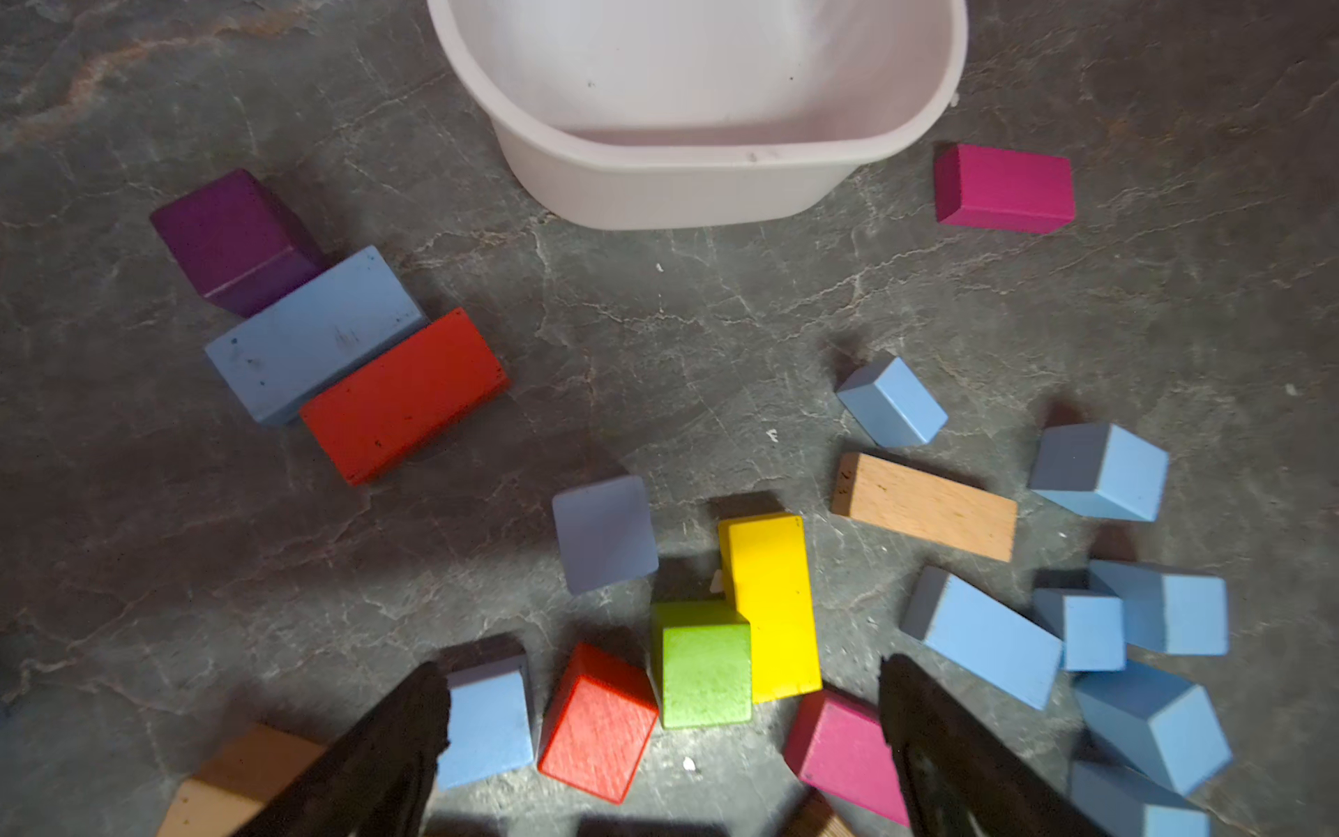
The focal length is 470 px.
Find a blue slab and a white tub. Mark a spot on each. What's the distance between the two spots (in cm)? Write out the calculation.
Blue slab: pixel (1151, 716), depth ≈ 18.4 cm
White tub: pixel (671, 111), depth ≈ 19.9 cm
Gap across the image ≈ 29.8 cm
Depth gap = 19.9 - 18.4 = 1.5 cm
Total distance = √(gap across the image² + depth gap²) = √(29.8² + 1.5²) = 29.8 cm
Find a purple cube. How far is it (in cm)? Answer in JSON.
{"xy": [244, 248], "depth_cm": 14.1}
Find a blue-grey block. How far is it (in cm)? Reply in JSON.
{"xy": [295, 350], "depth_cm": 15.4}
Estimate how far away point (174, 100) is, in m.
0.168
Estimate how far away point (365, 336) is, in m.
0.158
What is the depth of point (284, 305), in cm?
15.4
